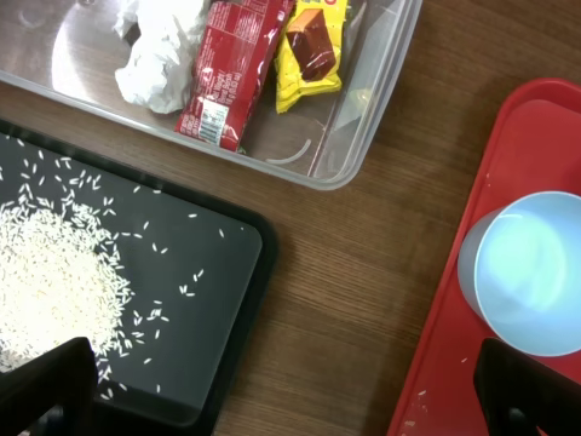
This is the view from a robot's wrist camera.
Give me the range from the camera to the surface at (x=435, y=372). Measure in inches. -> 12.5
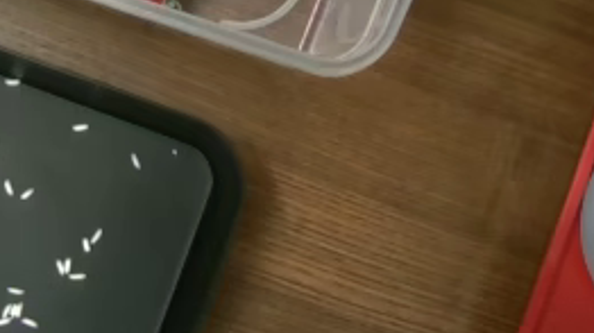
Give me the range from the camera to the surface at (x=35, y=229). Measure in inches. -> 11.4
